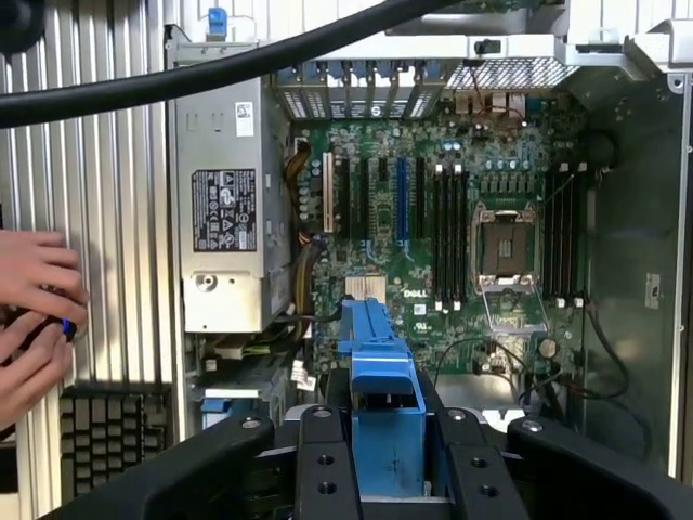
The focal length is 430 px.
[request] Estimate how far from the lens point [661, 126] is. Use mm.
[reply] 349
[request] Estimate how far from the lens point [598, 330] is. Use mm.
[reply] 455
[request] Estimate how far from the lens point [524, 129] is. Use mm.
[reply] 472
